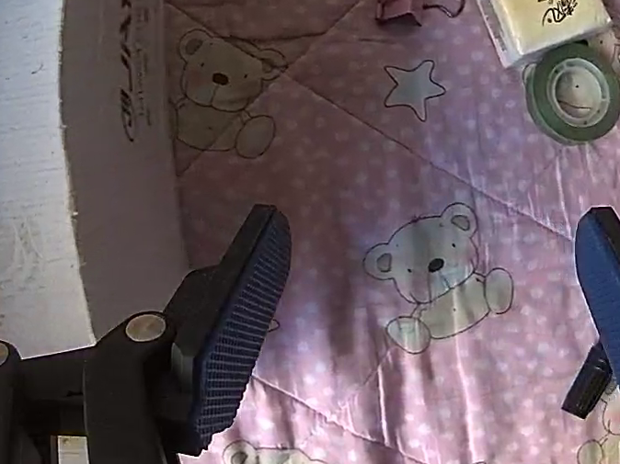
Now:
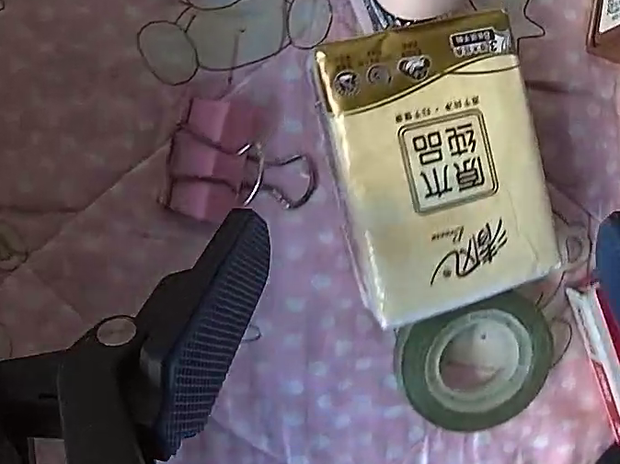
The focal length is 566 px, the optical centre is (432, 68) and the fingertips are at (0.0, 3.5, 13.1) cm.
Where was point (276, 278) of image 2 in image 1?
[449, 56]
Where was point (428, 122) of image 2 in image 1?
out of view
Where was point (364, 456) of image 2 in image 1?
[520, 172]
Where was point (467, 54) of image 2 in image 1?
out of view
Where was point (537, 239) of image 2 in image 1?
[593, 3]
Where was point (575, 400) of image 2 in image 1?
out of view
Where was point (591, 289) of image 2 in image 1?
out of view
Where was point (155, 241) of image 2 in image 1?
[375, 42]
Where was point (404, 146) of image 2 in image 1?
out of view
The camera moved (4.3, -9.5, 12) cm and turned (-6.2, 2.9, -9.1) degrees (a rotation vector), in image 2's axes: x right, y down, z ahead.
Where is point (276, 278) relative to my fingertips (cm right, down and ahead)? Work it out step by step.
Match in image 1: (449, 56)
Lens distortion: noticeable, but triangulation still works here
Without the rotation = (449, 56) rotated by (6.2, -2.9, 9.1) degrees = (427, -5)
Disparity in y = -5 - 278 = -283 px
Pixels from centre = -5 - 68 = -73 px
Depth = (focal length * move down - pixels from centre * move ahead) / disparity = (566 * (-9.5) - (-73) * 12) / (-283) = (-5377 - (-876)) / (-283) = -4501 / (-283) = 15.9 cm
Right of the camera ≈ -4.7 cm
Down from the camera ≈ 6.4 cm
Offset = (right, down, depth) - fingertips = (-4.7, 6.4, 15.9) - (0.0, 3.5, 13.1) = (-4.7, 2.9, 2.8) cm
If I closed now, would that point be between the fingertips? no
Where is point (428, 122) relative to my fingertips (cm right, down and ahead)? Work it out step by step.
Match in image 1: out of view, so can't triangulate
Estimated depth ≈ 14.2 cm
Right of the camera = (x - centre x) * depth / focal length = (428 - 432) * 14.2 / 566 = -0.1 cm
Down from the camera = (y - centre y) * depth / focal length = (122 - 68) * 14.2 / 566 = 1.4 cm
Offset = (right, down, depth) - fingertips = (-0.1, 1.4, 14.2) - (0.0, 3.5, 13.1) = (-0.1, -2.1, 1.1) cm
If I closed now, would that point be between the fingertips? no
